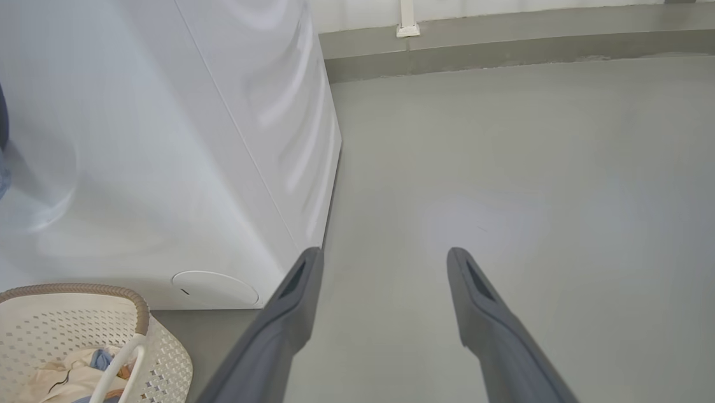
The point at (x=343, y=342): more than 27 cm from the lens or not?
[a] No [b] Yes
[b] Yes
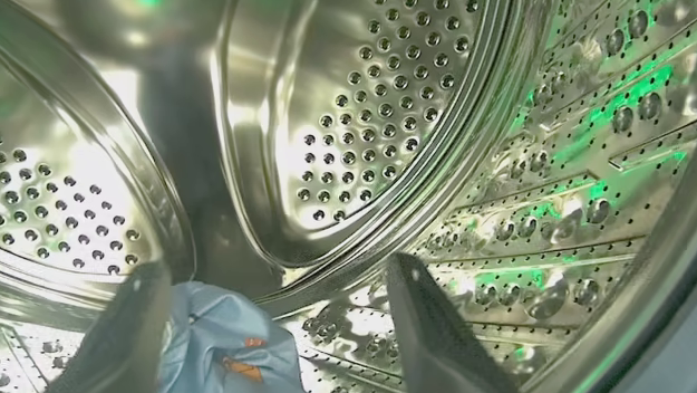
The point at (x=349, y=303): more than 30 cm from the lens or not?
[a] No [b] Yes
[b] Yes
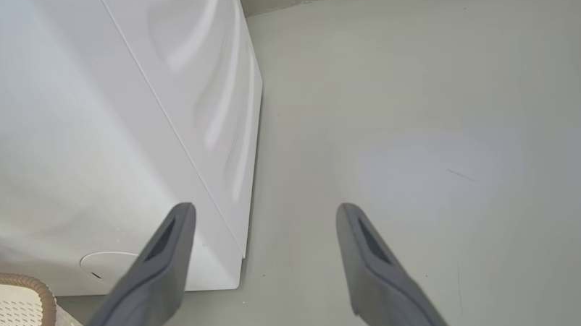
The point at (x=539, y=147): more than 20 cm from the lens or not?
[a] Yes [b] No
[a] Yes
